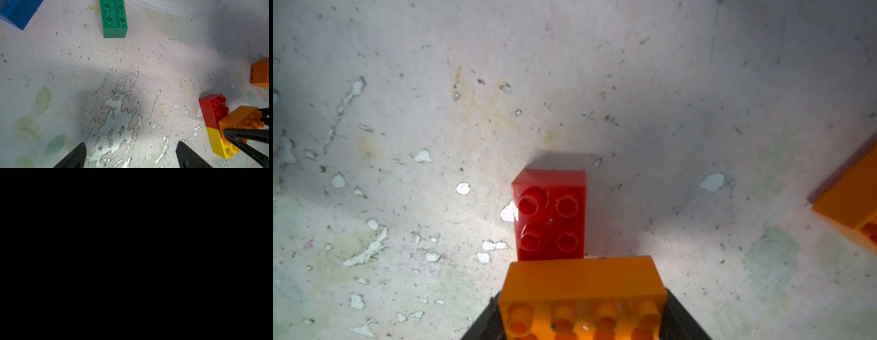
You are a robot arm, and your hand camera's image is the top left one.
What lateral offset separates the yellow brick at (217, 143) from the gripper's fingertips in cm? For the yellow brick at (217, 143): 14 centimetres right.
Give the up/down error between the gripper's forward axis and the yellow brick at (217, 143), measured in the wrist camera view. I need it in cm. I'd say 6 centimetres down.
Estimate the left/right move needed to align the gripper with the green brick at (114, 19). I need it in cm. Estimate: 2 centimetres left.
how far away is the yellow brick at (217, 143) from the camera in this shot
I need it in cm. 16 centimetres from the camera.
